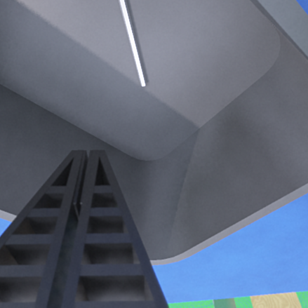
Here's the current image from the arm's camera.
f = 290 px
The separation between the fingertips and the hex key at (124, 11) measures 9.6 centimeters.
